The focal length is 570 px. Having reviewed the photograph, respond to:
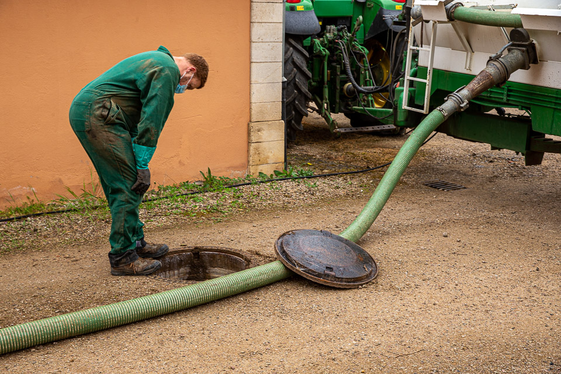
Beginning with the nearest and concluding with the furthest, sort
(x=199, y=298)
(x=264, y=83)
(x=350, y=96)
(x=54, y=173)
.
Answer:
(x=199, y=298) → (x=54, y=173) → (x=264, y=83) → (x=350, y=96)

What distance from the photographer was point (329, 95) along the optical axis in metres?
8.51

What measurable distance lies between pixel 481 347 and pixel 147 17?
4.25m

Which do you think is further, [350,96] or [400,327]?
[350,96]

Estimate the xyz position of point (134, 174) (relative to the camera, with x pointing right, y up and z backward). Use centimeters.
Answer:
(-99, 8, -387)

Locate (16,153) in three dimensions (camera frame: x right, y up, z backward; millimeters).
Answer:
(-2381, 303, -5148)

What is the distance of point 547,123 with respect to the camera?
4.91 m

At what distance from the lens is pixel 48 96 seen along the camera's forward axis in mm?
5211

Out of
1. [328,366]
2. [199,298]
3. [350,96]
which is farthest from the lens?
[350,96]

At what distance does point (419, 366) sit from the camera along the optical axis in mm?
2967

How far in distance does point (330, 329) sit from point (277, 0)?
4.11 meters

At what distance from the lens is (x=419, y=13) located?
5.88m

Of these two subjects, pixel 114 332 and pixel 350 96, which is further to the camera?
pixel 350 96

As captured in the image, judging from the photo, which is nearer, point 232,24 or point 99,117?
point 99,117

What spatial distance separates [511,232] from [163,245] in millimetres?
3017

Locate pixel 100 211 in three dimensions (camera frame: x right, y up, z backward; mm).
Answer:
(-1676, -226, -5316)

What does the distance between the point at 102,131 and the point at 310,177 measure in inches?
129

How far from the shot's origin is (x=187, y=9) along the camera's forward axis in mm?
5754

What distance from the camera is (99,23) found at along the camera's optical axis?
17.5 ft

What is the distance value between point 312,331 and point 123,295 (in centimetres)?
126

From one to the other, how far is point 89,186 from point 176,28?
1.79 metres

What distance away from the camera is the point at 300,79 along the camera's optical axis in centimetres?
769

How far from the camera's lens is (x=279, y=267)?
3893mm
